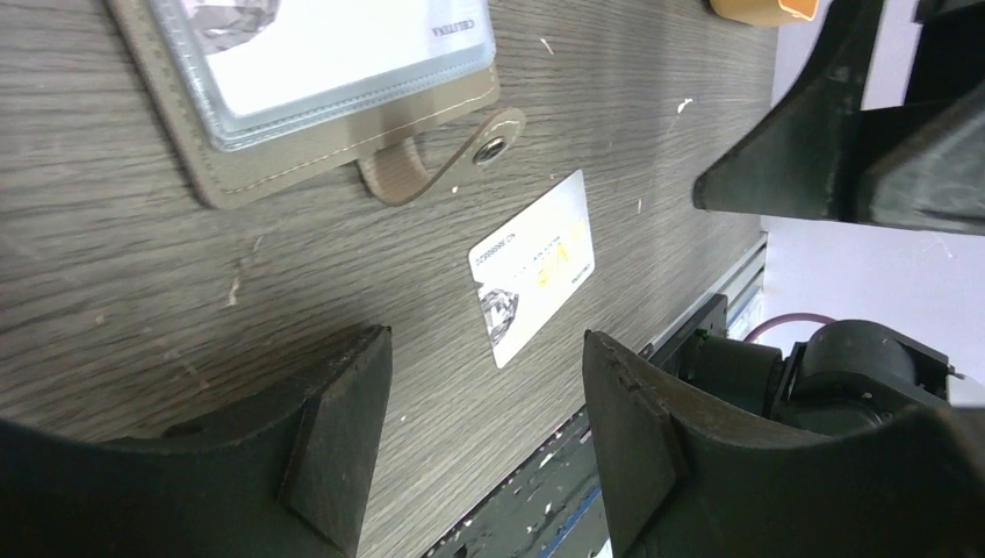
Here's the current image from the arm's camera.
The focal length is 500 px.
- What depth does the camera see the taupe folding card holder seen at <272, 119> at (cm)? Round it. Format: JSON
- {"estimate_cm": 11}
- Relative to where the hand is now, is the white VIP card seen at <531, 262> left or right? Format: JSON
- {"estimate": "right"}
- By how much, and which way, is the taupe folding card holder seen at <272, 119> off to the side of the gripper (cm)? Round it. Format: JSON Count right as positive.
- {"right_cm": -4}
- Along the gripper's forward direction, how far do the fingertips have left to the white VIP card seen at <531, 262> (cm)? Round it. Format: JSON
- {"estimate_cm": 6}
